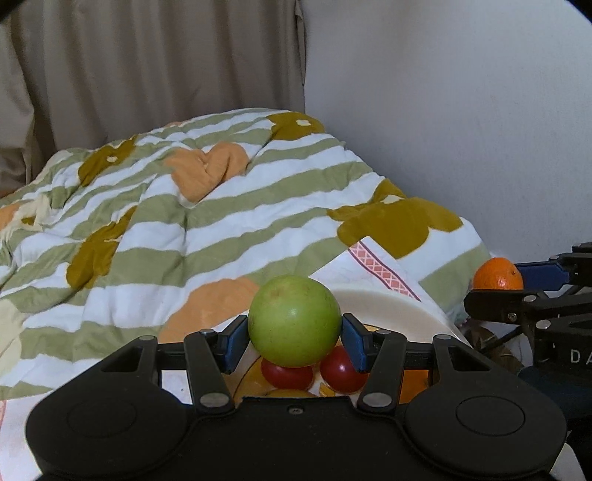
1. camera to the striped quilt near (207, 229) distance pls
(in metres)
about 0.552m
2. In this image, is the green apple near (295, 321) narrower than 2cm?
nope
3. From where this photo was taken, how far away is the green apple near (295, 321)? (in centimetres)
about 12.8cm
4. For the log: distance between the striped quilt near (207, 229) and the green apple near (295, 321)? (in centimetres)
about 47.0cm
